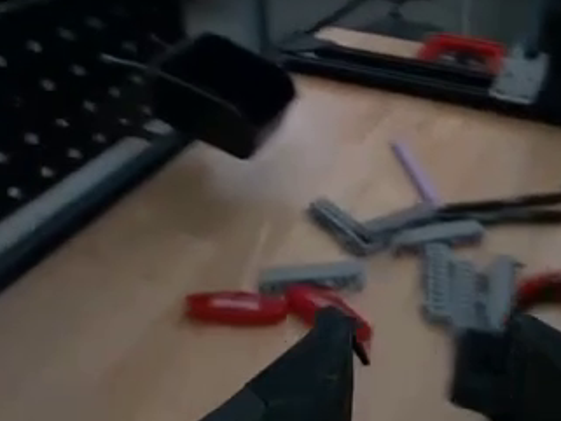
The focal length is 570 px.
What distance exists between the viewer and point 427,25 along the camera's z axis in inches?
102.91

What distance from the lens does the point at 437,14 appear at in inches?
100.32

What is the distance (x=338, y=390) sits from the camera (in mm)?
83

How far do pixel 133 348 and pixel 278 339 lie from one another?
4.08 inches

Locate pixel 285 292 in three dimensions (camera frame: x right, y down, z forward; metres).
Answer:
(0.005, 0.064, 0.445)

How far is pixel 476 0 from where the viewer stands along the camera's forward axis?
2.420 metres

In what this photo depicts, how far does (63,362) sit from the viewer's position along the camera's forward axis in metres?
0.419

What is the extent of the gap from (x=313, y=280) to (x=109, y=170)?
247 mm

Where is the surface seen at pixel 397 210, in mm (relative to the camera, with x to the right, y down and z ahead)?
(113, 0, 535)

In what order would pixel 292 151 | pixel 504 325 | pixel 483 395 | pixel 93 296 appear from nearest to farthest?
pixel 483 395, pixel 504 325, pixel 93 296, pixel 292 151

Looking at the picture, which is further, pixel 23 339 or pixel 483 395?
pixel 23 339

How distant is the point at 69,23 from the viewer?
1.655 ft

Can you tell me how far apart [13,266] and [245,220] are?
0.621ft

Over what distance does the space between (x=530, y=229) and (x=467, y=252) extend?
0.072 metres

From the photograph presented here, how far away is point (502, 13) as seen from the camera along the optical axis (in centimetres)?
237.6

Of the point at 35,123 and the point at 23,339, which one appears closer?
the point at 23,339

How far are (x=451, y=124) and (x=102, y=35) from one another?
38.4 centimetres

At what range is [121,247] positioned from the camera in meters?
0.520

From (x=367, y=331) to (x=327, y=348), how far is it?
33.2 centimetres

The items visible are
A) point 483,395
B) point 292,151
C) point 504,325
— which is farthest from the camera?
point 292,151

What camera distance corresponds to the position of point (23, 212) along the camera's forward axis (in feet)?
1.668

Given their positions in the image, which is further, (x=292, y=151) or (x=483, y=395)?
(x=292, y=151)

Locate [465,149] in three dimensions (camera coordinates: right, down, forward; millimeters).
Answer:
(208, -69, 617)
